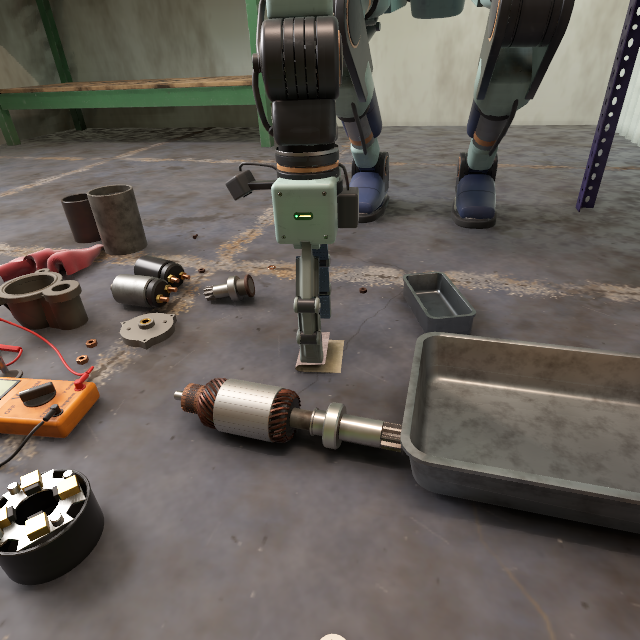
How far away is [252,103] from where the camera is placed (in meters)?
1.76

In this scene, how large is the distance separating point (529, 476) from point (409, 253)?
0.56m

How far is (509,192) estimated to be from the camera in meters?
1.13

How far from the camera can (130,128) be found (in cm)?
253.4

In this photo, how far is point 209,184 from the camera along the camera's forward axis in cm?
134.0

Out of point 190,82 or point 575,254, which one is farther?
point 190,82

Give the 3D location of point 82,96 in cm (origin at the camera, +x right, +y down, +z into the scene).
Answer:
(-105.4, -99.2, 194.6)

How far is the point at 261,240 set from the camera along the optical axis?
917 mm

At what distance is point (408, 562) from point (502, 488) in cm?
9.3

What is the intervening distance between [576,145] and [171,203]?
142.9 centimetres

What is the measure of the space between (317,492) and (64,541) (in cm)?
19.7

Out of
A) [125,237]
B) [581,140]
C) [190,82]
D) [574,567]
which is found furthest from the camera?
[190,82]

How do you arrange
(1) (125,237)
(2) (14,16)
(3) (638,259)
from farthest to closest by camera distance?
1. (2) (14,16)
2. (1) (125,237)
3. (3) (638,259)

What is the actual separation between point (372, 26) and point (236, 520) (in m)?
0.91

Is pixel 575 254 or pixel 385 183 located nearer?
pixel 575 254

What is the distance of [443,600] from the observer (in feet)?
1.01

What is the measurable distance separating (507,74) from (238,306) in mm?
559

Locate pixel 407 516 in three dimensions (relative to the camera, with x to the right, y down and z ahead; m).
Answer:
(0.073, 0.163, 0.363)

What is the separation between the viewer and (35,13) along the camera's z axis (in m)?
2.33

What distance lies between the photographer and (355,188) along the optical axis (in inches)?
17.92

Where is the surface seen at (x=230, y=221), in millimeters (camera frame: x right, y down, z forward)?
(-211, -232, 1031)

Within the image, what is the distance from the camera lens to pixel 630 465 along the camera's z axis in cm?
39.4

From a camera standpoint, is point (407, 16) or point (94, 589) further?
point (407, 16)
